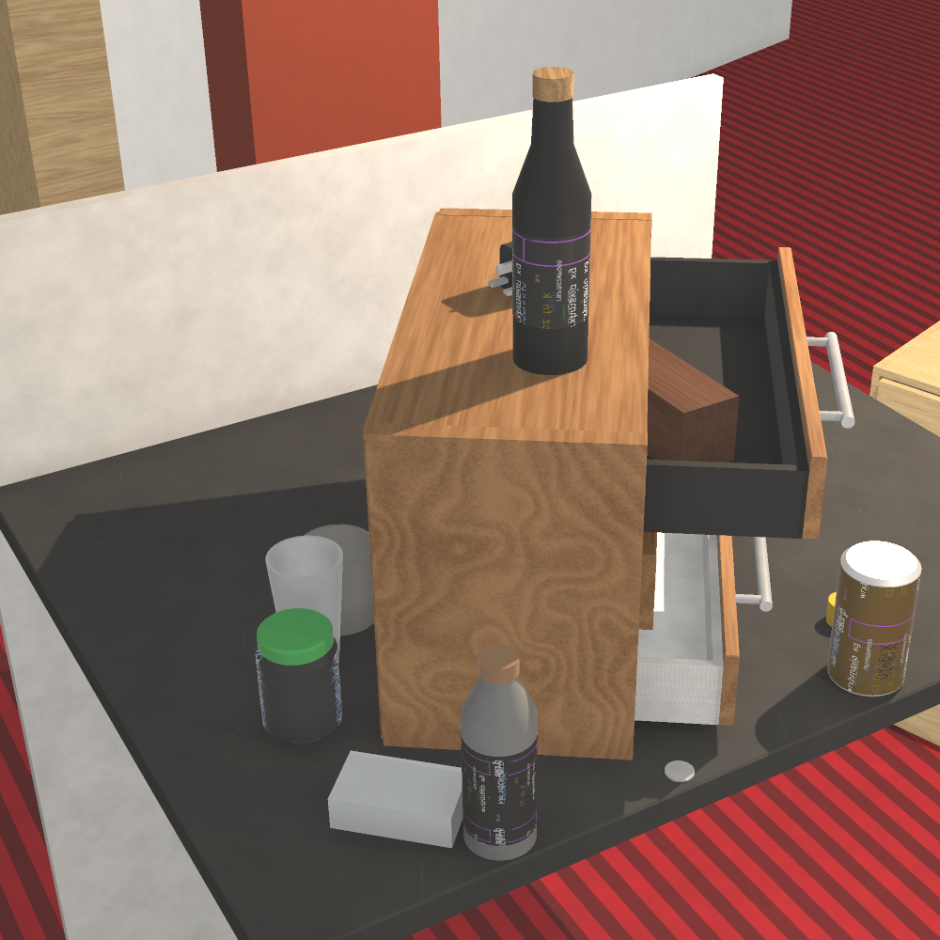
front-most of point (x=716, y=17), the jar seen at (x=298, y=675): The jar seen at (x=298, y=675).
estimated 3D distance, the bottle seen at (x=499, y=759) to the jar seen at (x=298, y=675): 0.21 meters.
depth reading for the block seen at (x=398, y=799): 1.22 meters.
